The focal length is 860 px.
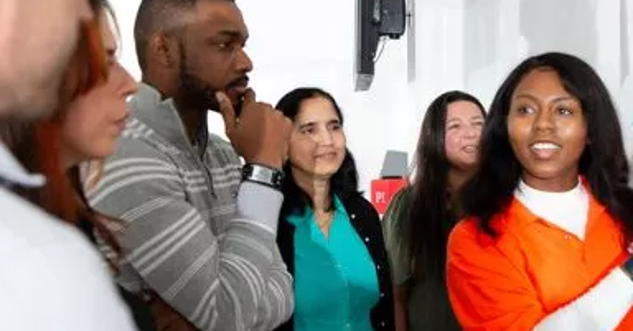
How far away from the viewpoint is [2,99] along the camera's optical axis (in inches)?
22.7

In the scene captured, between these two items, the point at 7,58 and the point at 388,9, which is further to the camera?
the point at 388,9

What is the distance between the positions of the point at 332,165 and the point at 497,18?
1.37 meters

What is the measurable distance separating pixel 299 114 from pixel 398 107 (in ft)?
11.6

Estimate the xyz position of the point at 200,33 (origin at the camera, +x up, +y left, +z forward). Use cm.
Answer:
(25, 22, 169)

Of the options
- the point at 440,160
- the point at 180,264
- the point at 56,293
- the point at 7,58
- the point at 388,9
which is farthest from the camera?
the point at 388,9

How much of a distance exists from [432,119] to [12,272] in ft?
6.70

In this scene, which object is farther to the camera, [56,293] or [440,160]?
[440,160]

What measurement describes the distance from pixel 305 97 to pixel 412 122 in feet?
7.32

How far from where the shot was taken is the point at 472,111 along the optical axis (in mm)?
2461

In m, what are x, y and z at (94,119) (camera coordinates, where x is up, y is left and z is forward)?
(0.06, 0.27, 1.09)

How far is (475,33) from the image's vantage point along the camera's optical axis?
375 cm

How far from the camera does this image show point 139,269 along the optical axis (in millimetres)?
1311

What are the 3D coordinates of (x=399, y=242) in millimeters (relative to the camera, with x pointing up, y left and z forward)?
(-214, -231, 2358)

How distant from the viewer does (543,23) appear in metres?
2.68

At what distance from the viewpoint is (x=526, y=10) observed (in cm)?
289

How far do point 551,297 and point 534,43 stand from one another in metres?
1.50

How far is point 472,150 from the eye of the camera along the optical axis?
2.42 meters

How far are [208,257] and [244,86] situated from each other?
528mm

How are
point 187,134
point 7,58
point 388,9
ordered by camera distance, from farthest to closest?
point 388,9 > point 187,134 > point 7,58

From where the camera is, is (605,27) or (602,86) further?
(605,27)

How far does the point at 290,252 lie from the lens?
216 centimetres

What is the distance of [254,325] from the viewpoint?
4.42ft
